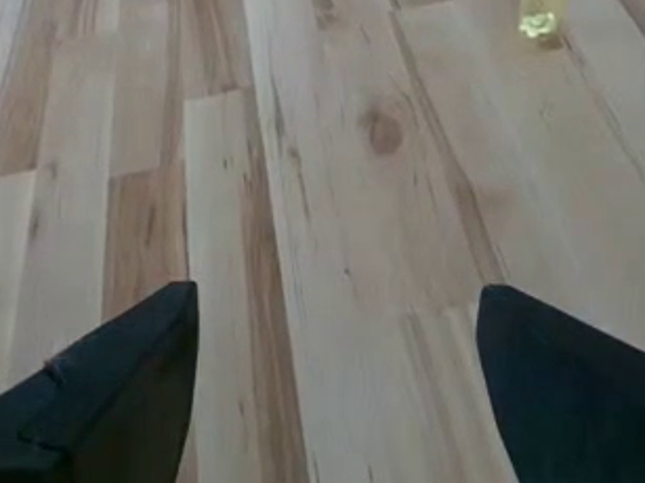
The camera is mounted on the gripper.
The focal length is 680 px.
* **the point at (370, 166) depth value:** 36 centimeters
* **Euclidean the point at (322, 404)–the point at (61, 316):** 14 centimeters
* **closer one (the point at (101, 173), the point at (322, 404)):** The point at (322, 404)
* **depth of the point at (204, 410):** 29 centimeters
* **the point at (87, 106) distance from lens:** 41 centimeters
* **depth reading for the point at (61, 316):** 33 centimeters
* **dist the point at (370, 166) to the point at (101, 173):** 15 centimeters
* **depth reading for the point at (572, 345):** 8 centimeters
